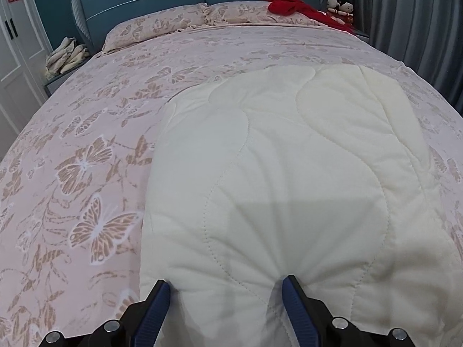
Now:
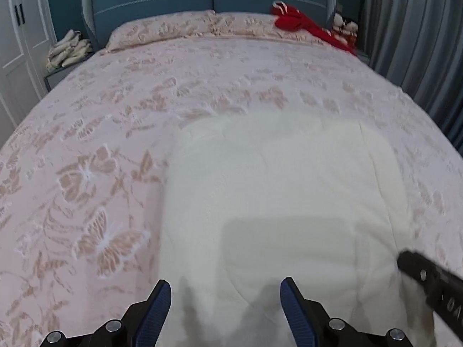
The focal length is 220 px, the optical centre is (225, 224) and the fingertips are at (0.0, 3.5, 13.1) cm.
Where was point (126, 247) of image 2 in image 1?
[120, 230]
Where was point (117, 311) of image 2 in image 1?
[110, 298]
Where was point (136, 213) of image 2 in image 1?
[130, 195]
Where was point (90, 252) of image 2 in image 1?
[85, 239]
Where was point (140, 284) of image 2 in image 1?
[133, 267]
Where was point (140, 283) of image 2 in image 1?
[133, 265]
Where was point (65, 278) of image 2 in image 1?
[61, 268]
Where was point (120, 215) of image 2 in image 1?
[114, 198]
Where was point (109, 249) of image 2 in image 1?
[103, 234]
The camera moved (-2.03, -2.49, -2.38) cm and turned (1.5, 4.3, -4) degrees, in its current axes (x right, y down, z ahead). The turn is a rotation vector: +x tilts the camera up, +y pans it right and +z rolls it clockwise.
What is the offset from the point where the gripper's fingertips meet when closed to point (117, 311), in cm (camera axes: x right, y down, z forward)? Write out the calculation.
Same point in image 1: (110, 298)
Lens distortion: significant, but it mostly cancels in the depth
Without the rotation = (110, 298) rotated by (-1.5, -4.3, 4) degrees = (81, 299)
Parallax in x = 81 - 117 = -36 px
Pixels from centre = 81 - 225 = -144 px
Depth = (focal length * move right - pixels from centre * move ahead) / parallax = (220 * (-2.03) - (-144) * (-2.38)) / (-36) = (-446.6 - 342.72) / (-36) = -789.32 / (-36) = 21.9 cm
Right of the camera ≈ -12.4 cm
Down from the camera ≈ 10.1 cm
Offset = (right, down, depth) - fingertips = (-12.4, 10.1, 21.9) - (0.0, 3.5, 13.1) = (-12.4, 6.6, 8.8) cm
Between the fingers? no
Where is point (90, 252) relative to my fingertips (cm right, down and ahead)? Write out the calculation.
Same point in image 1: (85, 239)
Lens distortion: too large to triangulate
Estimated depth ≈ 25.2 cm
Right of the camera ≈ -18.0 cm
Down from the camera ≈ 3.8 cm
Offset = (right, down, depth) - fingertips = (-18.0, 3.8, 25.2) - (0.0, 3.5, 13.1) = (-18.0, 0.3, 12.1) cm
Between the fingers? no
